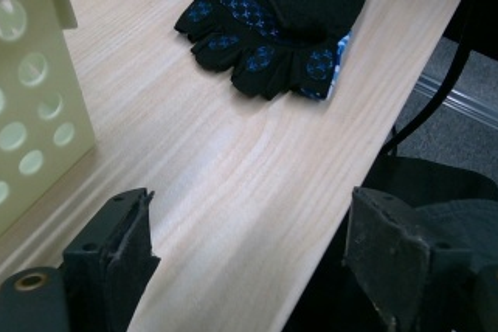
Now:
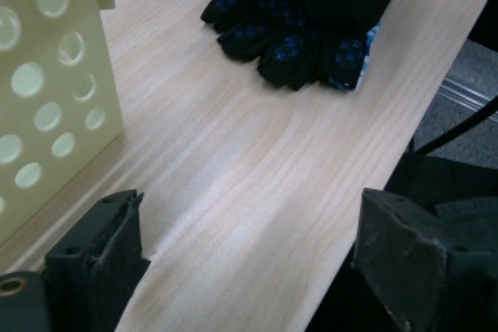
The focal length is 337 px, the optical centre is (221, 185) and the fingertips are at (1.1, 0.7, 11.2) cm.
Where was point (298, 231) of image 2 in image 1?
[269, 243]
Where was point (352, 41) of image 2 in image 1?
[323, 50]
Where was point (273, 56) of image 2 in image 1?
[246, 66]
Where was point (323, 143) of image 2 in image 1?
[295, 153]
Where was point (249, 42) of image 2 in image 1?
[222, 52]
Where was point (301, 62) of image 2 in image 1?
[273, 72]
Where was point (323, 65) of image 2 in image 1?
[295, 75]
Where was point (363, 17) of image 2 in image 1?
[334, 27]
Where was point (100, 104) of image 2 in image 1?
[68, 120]
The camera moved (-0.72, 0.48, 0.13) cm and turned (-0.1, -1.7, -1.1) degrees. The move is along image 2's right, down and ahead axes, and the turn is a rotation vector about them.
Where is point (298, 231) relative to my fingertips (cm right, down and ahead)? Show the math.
Same point in image 1: (269, 243)
Lens distortion: small
Corrected for the turn = (269, 243) rotated by (0.1, 1.7, 1.1) degrees = (278, 244)
Shift in x = 278 - 298 = -20 px
Pixels from centre = 278 - 221 = 57 px
Depth = (focal length × move right - pixels from centre × move ahead) / shift = (337 × (-0.72) - 57 × 0.13) / (-20) = (-242.64 - 7.41) / (-20) = -250.05 / (-20) = 12.5 cm
Right of the camera = (x - centre x) × depth / focal length = (298 - 221) × 12.5 / 337 = 2.9 cm
Down from the camera = (y - centre y) × depth / focal length = (231 - 185) × 12.5 / 337 = 1.7 cm
From the fingertips = (right, down, depth) - fingertips = (2.9, 1.7, 12.5) - (1.1, 0.7, 11.2) = (1.8, 1.0, 1.3) cm
Between the fingers? maybe
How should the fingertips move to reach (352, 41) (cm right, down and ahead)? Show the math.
Same point in image 1: (323, 50)
Lens distortion: small, but the shift is too small to rely on once the turn is undone
Depth ≈ 16.6 cm
Right of the camera = (x - centre x) × depth / focal length = (352 - 221) × 16.6 / 337 = 6.5 cm
Down from the camera = (y - centre y) × depth / focal length = (41 - 185) × 16.6 / 337 = -7.1 cm
From the fingertips = (right, down, depth) - fingertips = (6.5, -7.1, 16.6) - (1.1, 0.7, 11.2) = (5.4, -7.8, 5.4) cm
Between the fingers? no
